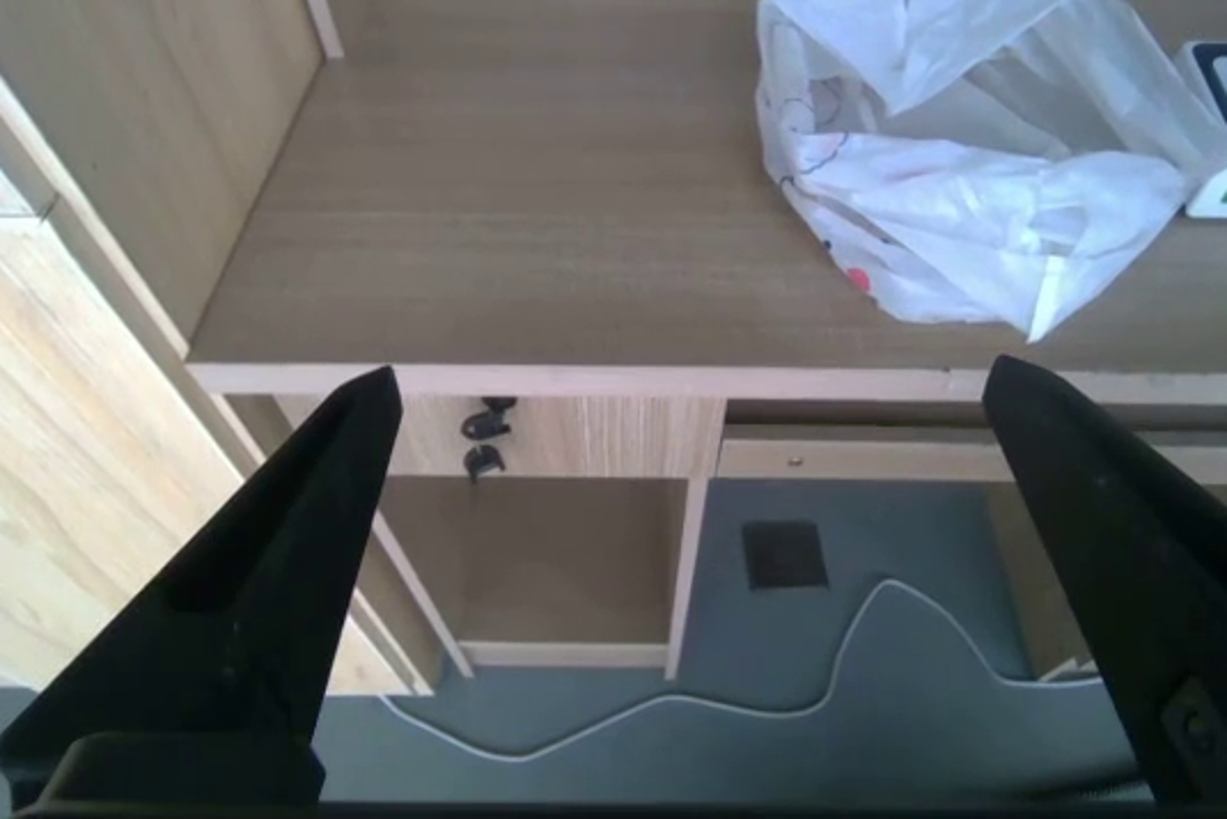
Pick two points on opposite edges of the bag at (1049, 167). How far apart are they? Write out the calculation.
Physical span ≈ 26.8 cm
Endpoints: (767, 167), (1223, 167)
Span in the image = 1223 - 767 = 456 px
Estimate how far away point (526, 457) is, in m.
0.52
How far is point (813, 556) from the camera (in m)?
1.12
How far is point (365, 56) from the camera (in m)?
0.61
